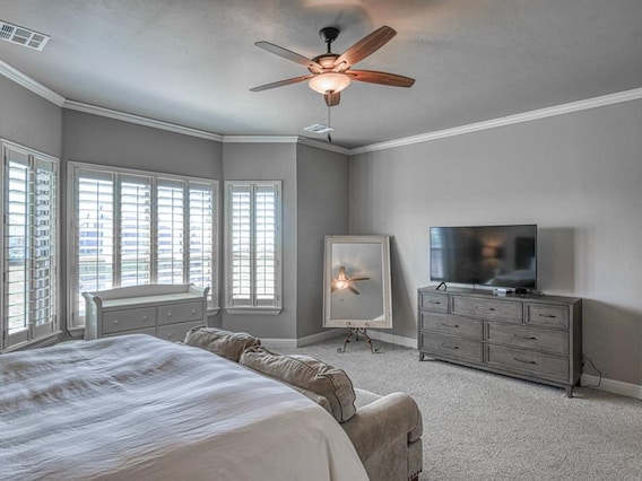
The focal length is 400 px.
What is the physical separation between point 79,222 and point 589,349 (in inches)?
208

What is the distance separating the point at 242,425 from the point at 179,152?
4.20 meters

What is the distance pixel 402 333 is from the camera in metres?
5.58

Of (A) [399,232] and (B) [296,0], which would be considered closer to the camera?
(B) [296,0]

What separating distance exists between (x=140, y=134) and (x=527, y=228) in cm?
439

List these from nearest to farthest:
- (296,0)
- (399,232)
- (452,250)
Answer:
1. (296,0)
2. (452,250)
3. (399,232)

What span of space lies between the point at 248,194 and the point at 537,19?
372 cm

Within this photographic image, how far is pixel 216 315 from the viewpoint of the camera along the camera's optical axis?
5.24 meters

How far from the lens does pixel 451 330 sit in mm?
4542

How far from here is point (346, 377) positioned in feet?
6.27

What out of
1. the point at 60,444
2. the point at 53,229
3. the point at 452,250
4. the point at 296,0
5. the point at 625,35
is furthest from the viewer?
the point at 452,250

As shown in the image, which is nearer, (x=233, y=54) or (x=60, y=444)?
(x=60, y=444)

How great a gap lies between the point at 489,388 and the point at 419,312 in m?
1.15

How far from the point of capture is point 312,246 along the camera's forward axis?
5640 mm

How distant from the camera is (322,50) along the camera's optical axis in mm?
2928

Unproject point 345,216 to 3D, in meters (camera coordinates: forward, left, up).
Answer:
(6.20, -0.37, 0.38)

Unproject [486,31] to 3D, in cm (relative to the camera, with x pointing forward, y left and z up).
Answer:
(267, -109, 138)

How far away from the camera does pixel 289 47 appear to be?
2890mm

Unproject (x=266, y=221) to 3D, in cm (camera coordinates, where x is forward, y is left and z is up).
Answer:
(535, 74, 25)

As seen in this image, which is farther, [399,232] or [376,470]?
[399,232]

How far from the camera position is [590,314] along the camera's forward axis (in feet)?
13.2

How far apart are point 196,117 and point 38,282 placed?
2334mm

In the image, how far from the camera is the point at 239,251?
5.30 metres
